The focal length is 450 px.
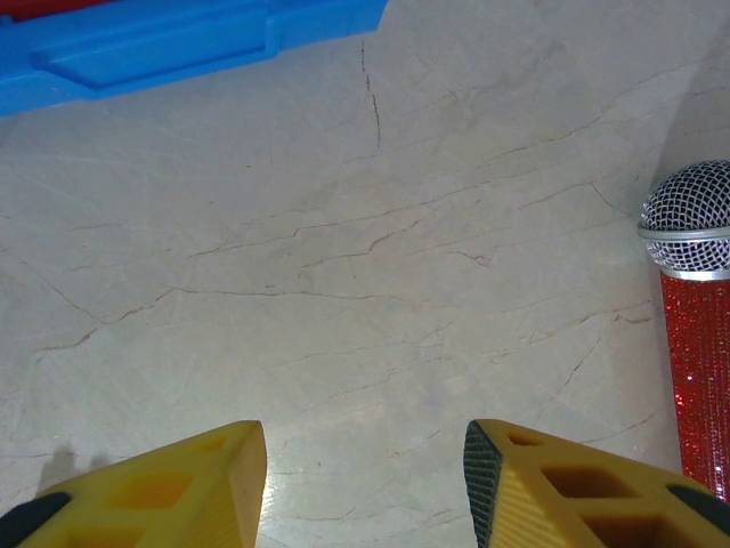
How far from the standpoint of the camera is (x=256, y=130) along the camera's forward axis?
197 millimetres

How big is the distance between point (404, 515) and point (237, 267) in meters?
0.153

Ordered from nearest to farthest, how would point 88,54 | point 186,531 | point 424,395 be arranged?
point 186,531, point 88,54, point 424,395

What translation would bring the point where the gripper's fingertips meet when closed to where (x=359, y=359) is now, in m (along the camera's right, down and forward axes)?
(-0.001, 0.005, 0.124)

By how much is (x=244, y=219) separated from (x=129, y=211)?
0.164 feet

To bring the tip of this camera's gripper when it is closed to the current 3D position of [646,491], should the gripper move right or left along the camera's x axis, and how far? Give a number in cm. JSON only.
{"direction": "right", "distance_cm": 3.8}

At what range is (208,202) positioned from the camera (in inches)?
7.83

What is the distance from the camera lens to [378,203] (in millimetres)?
207

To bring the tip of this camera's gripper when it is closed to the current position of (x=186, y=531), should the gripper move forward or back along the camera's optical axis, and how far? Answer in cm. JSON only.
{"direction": "back", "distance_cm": 3.8}

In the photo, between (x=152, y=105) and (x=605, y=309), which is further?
(x=605, y=309)

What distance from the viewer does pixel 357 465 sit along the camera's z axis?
0.225m

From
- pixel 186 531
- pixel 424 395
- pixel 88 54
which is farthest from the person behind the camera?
pixel 424 395

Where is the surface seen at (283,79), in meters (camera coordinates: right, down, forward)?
(-0.033, -0.086, 0.195)

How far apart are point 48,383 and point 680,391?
0.998ft

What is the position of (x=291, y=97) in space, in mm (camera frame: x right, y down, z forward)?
(-30, -78, 196)

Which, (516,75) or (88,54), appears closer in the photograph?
(88,54)

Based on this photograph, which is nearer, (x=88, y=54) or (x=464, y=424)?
(x=88, y=54)

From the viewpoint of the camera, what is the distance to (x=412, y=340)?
218mm

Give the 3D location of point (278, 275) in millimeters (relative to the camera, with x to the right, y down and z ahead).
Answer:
(-37, 0, 207)

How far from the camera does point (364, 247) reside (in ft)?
0.686

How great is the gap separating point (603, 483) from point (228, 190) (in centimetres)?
17.6

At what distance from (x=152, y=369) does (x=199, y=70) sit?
133 millimetres

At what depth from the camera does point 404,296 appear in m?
0.215

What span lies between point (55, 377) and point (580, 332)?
25.3cm

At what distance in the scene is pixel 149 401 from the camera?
0.685 feet

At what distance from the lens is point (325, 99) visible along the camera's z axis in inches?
7.79

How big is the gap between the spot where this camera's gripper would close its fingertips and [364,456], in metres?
0.143
